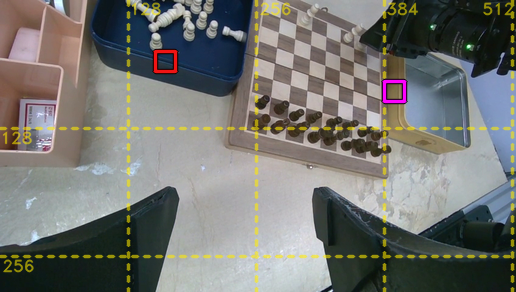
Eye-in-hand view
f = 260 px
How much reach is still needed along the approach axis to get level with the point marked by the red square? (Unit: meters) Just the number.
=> 0.211
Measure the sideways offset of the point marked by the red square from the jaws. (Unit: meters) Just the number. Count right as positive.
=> -0.110
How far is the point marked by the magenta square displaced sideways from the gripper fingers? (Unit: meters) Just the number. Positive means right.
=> +0.253
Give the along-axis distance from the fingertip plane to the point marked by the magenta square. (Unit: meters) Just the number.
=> 0.320
